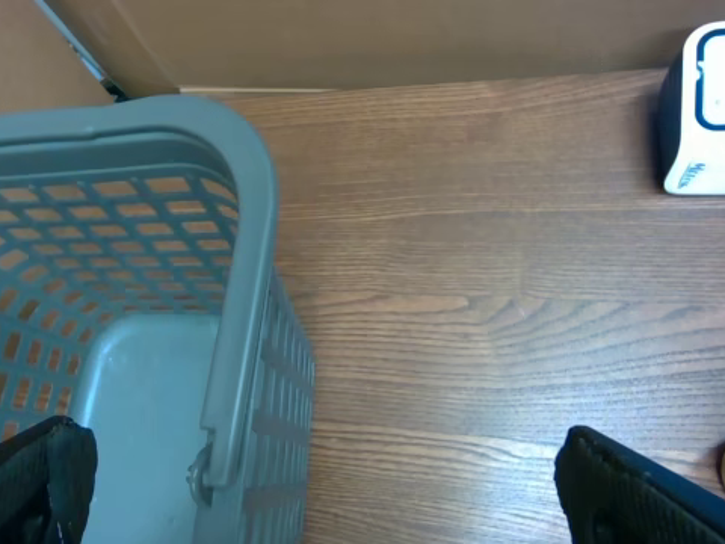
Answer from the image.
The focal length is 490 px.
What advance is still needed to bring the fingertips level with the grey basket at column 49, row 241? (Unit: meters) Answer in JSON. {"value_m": 0.263}
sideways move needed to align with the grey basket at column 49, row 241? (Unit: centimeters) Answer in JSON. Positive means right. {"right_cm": -20.0}
